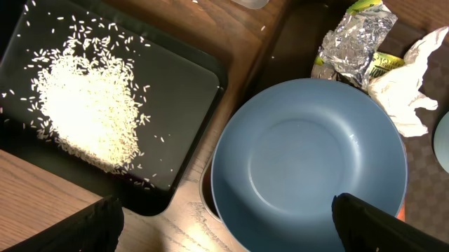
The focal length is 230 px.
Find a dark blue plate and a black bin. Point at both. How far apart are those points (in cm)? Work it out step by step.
Dark blue plate: pixel (308, 161), depth ≈ 27.8 cm
Black bin: pixel (203, 77), depth ≈ 27.1 cm
Difference in the image plane ≈ 16.2 cm
Depth difference = 27.8 - 27.1 = 0.7 cm
Distance = √(difference in the image plane² + depth difference²) = √(16.2² + 0.7²) = 16.2 cm
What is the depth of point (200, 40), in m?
0.27
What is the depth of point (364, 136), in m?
0.26
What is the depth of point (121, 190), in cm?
27.3
